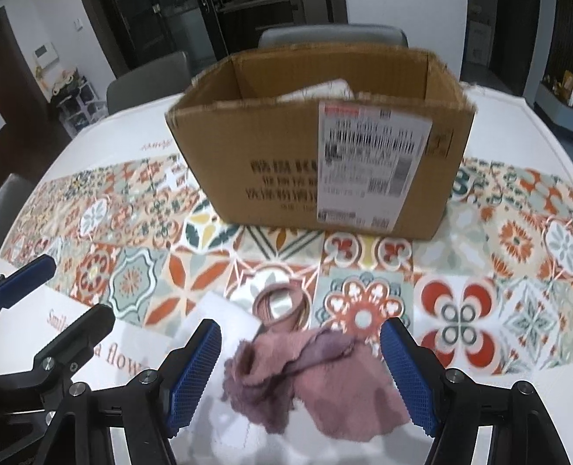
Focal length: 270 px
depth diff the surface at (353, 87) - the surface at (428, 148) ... 108 mm.
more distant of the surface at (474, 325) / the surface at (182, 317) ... The surface at (182, 317).
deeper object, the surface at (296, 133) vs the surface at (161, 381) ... The surface at (296, 133).
